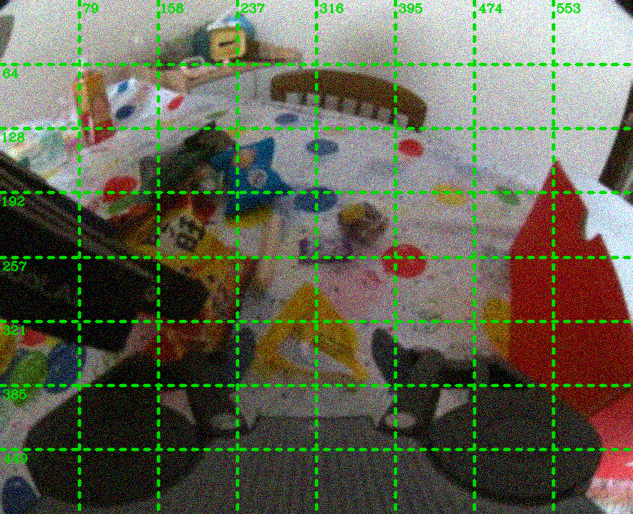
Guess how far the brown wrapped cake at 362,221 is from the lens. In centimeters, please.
22.6 cm
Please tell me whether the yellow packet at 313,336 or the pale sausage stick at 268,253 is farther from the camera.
The pale sausage stick
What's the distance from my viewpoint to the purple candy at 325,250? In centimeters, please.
22.2 cm
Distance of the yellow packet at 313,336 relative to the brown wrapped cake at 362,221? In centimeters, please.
11.3 cm
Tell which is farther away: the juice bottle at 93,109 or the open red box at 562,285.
The juice bottle
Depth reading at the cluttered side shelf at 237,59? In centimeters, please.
89.0 cm
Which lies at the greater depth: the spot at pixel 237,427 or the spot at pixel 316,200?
The spot at pixel 316,200
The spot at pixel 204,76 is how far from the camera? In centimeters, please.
67.7 cm
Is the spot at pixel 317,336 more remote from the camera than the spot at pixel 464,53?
Nope
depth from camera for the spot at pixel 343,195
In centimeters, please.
29.1 cm
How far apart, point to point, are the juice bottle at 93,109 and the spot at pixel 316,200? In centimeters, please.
46.9 cm
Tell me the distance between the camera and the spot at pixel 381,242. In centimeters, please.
24.4 cm
